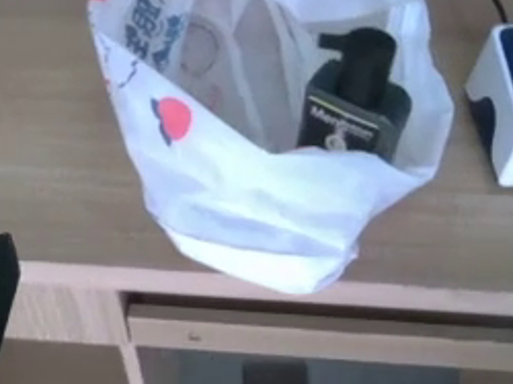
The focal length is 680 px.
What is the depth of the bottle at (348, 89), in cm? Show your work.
Real span ≈ 6.1 cm
Opposite edges: (309, 82), (408, 100)
Span in pixels = √((408 − 309)² + (100 − 82)²) = 101 px
Depth = focal length × real span ÷ span in pixels = 680 × 6.1 ÷ 101 = 41.1 cm
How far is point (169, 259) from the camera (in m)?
0.462
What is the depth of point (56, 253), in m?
0.463
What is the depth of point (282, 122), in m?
0.529
